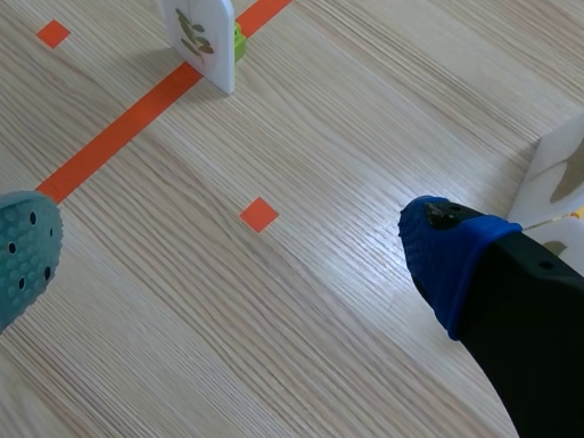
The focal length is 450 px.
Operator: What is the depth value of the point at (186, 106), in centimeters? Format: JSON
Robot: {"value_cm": 32.8}
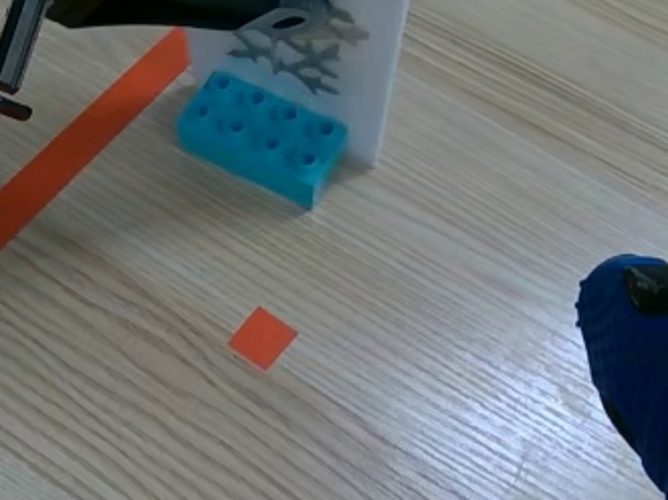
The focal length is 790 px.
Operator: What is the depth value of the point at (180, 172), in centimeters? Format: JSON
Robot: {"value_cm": 34.0}
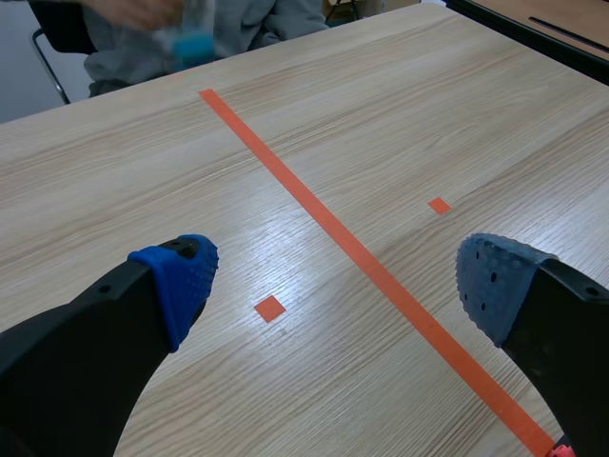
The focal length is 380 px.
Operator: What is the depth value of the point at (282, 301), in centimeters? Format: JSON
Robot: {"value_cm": 32.6}
